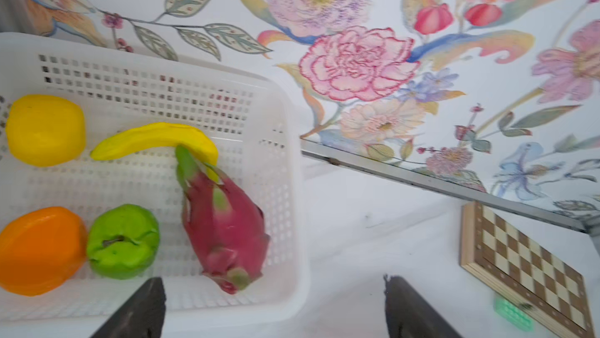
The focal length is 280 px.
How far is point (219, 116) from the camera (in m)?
0.403
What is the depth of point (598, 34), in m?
0.326
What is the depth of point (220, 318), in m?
0.237
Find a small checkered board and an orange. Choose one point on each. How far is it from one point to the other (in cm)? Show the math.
Small checkered board: pixel (502, 257), depth ≈ 47.6 cm
Orange: pixel (40, 247), depth ≈ 25.3 cm
Difference across the image ≈ 60.9 cm
Depth difference = 47.6 - 25.3 = 22.3 cm
Total distance = √(difference across the image² + depth difference²) = √(60.9² + 22.3²) = 64.9 cm
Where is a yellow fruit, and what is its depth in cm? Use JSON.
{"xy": [45, 127], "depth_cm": 29.0}
